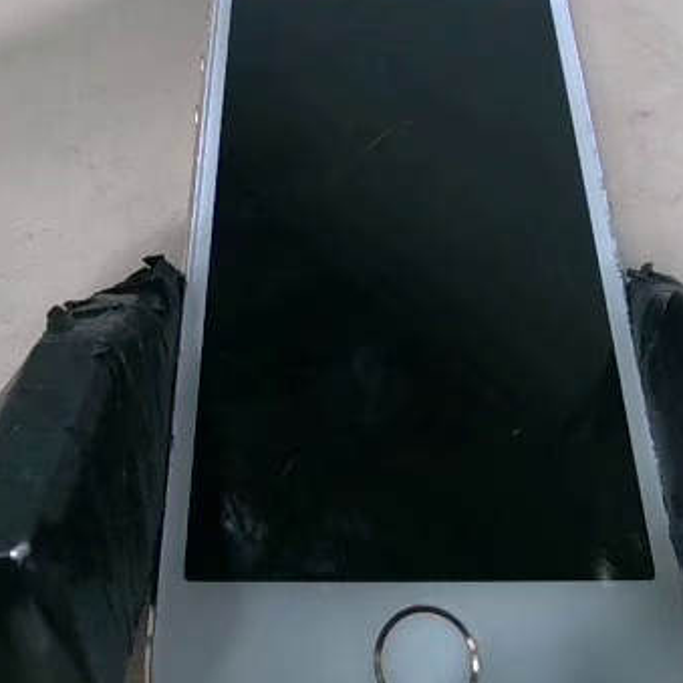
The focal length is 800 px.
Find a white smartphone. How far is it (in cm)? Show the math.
Pixel: (399, 309)
Opposite edges: (180, 326), (629, 326)
Size in the image = 629 - 180 = 449 px
True size ≈ 5.5 cm
Distance = focal length · true size / size in the image = 800 · 5.5 / 449 = 9.8 cm
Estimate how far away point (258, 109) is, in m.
0.114
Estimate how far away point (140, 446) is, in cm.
7.8
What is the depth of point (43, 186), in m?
0.117
